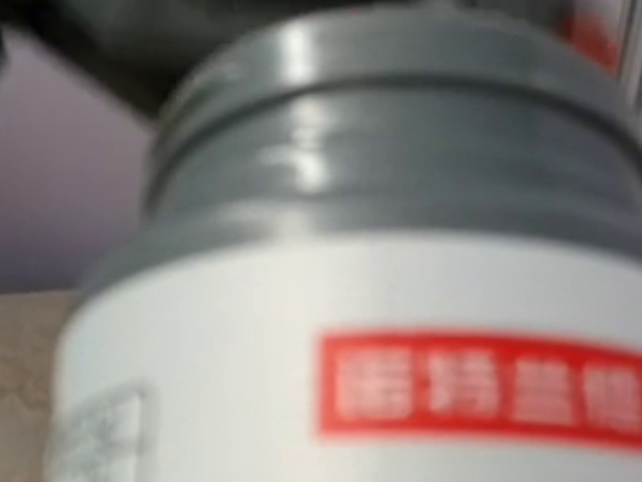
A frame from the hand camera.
depth reading for the spot at <244, 244>	6.6 centimetres
closer to camera (the spot at <19, 400> vs the spot at <102, 476>)	the spot at <102, 476>
farther item, the spot at <83, 212> vs the spot at <640, 299>	the spot at <83, 212>
